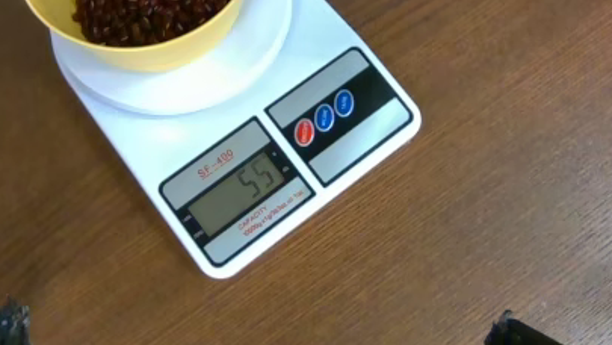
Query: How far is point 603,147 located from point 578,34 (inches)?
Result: 3.0 inches
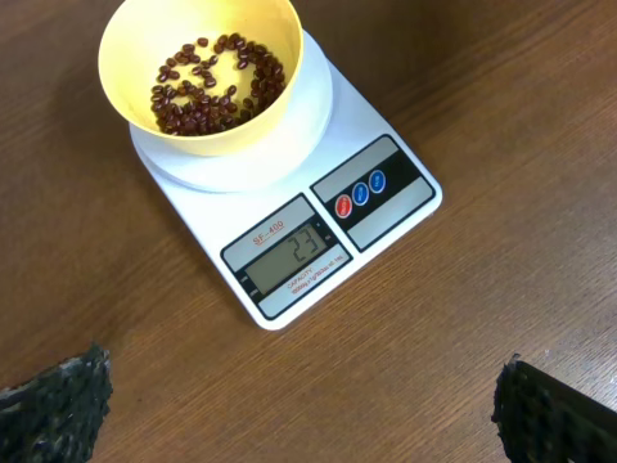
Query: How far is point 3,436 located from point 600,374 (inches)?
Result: 12.2 inches
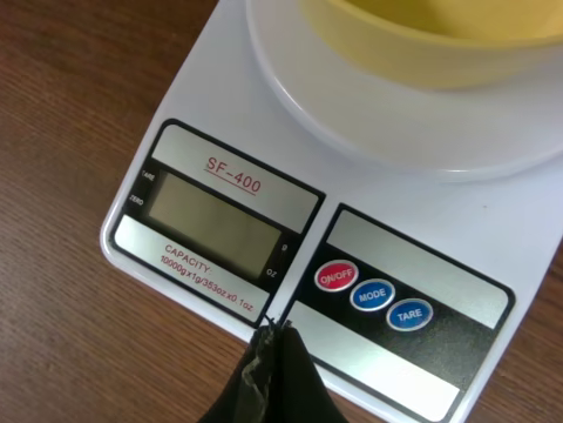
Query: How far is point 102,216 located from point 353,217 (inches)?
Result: 4.3 inches
